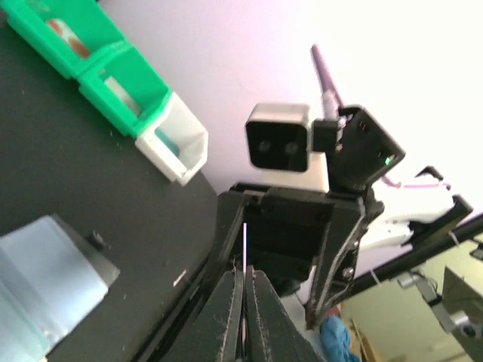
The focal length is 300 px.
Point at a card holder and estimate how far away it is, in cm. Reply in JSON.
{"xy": [45, 286], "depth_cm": 24.6}
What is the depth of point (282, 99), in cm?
73.6
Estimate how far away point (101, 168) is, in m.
0.414
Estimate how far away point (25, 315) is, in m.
0.223
